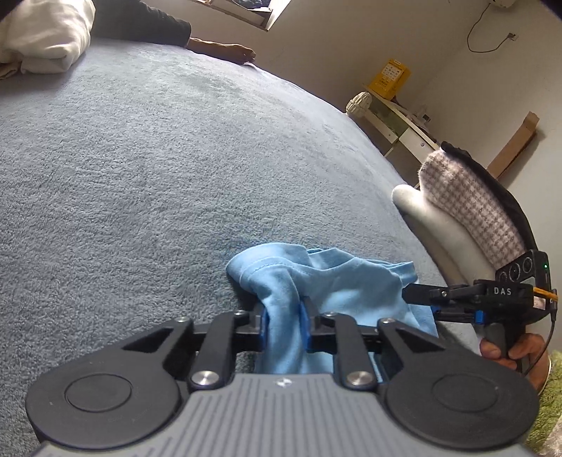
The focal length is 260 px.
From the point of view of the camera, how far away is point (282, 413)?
46 millimetres

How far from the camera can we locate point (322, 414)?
0.147ft

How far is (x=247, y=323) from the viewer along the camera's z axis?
0.099 metres

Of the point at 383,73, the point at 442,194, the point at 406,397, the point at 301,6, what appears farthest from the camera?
the point at 383,73

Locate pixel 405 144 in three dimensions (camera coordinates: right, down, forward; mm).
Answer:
(697, -490, 1297)

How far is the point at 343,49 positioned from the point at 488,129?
1082 mm

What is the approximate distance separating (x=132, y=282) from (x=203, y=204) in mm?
82

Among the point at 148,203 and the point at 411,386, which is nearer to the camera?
the point at 411,386

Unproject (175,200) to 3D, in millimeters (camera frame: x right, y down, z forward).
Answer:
(-73, -21, 169)

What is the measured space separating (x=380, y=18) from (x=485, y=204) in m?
1.621

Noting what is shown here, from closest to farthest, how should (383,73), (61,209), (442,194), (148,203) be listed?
(61,209)
(148,203)
(442,194)
(383,73)

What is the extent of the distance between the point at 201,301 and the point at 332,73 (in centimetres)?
174.7

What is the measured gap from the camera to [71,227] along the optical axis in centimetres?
11.0

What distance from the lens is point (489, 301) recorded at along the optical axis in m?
0.153

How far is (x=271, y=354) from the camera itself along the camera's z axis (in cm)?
11.6

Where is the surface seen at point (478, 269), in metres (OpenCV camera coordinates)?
(0.342, 0.065, 0.355)

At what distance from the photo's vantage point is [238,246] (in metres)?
0.174

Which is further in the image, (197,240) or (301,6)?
(301,6)

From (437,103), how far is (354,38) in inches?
31.13

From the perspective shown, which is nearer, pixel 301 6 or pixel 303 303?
pixel 303 303

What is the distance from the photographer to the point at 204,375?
2.28 inches

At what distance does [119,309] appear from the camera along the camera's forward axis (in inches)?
4.08

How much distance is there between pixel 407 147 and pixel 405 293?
1363 mm
